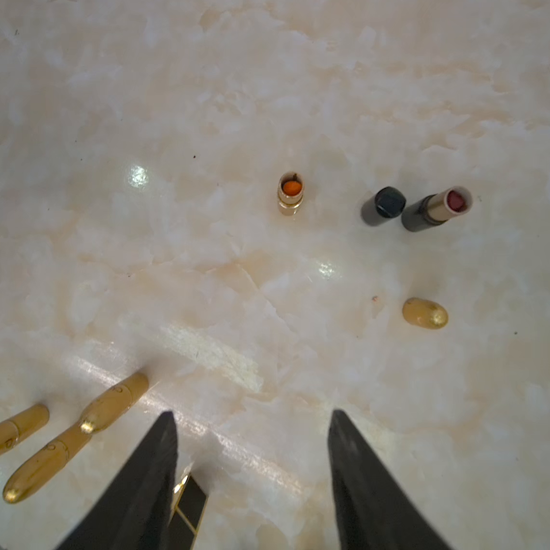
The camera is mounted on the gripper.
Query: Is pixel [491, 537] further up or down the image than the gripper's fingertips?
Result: Pixel [491, 537] is further down in the image.
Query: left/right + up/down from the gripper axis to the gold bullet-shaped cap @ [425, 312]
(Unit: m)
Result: The sideways and vertical offset from the gripper's axis to the gold bullet-shaped cap @ [425, 312] is 0.117 m right and 0.046 m down.
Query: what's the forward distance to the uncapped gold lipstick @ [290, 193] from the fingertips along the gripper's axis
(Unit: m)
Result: About 0.139 m.
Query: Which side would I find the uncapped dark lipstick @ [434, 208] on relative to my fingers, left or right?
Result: Confirmed: right.
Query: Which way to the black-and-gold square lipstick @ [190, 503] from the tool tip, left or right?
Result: Pretty sure it's left.
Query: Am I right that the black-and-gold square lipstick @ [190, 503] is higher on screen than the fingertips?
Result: No.
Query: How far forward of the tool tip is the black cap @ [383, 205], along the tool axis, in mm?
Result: 145 mm more.
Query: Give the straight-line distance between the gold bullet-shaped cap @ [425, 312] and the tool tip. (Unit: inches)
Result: 6.8 in from the fingertips.
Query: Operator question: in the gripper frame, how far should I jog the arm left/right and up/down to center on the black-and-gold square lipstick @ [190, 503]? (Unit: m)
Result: It's 0.045 m left and 0.167 m down in the gripper's frame.
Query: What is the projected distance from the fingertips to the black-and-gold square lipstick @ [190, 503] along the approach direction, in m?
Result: 0.069 m ahead.
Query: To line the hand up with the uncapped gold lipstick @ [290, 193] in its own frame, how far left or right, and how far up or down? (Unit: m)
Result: In gripper coordinates, pointing the fingers straight at the uncapped gold lipstick @ [290, 193] calls for a shift of 0.023 m right and 0.025 m up.
